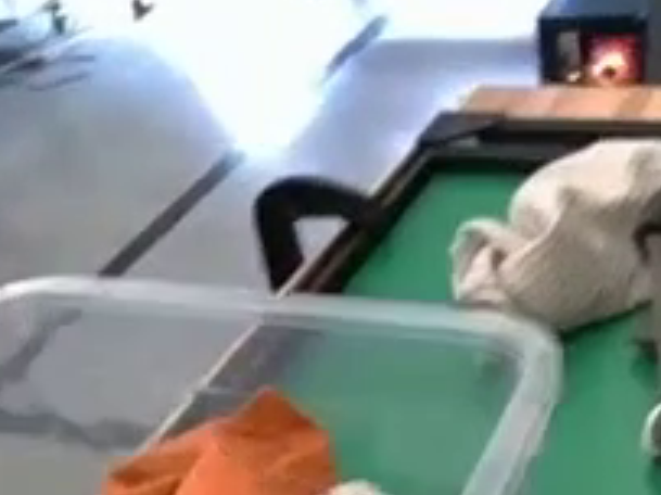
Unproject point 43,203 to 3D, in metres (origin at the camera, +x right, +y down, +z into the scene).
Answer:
(-0.800, -0.113, 3.232)

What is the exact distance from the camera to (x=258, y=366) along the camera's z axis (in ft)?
1.447

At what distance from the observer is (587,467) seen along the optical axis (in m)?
0.521

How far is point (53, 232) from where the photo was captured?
303.2cm

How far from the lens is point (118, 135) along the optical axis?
3.614 metres

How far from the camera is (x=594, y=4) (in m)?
2.438

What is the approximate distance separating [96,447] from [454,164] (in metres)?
0.456

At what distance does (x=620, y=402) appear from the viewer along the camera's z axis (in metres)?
0.560

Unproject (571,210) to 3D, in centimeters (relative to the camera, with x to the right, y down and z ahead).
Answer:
(14.9, -2.3, 64.2)

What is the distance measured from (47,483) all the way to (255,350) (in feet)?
0.341

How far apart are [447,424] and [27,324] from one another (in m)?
0.182

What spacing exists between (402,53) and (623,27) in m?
1.613

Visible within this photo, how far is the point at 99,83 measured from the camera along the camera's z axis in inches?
162.35

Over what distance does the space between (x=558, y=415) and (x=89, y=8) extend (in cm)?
455.4

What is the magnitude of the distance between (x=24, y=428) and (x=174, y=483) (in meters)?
0.114

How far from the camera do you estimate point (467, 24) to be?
3.952 m

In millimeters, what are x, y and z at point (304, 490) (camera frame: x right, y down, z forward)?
(-9, 87, 379)

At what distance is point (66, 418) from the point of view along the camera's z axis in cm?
46.5

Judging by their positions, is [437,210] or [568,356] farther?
[437,210]
